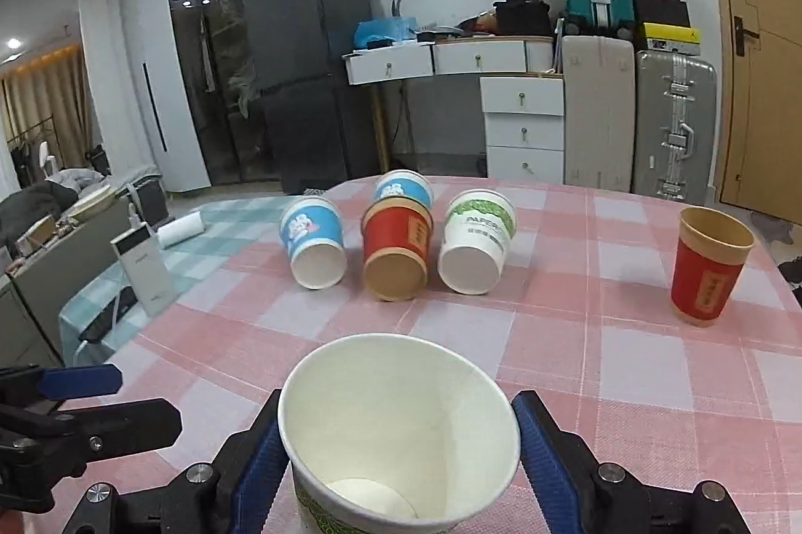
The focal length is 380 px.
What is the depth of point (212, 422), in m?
0.25
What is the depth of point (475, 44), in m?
1.29
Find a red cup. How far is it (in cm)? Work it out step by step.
Location: (398, 224)
Edge pixels: (363, 248), (427, 248)
Size in pixels = 427 - 363 = 64 px
Real size ~ 5.7 cm
Distance = focal length * real size / size in pixels = 380 * 5.7 / 64 = 33.8 cm
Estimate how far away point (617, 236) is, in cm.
39.7
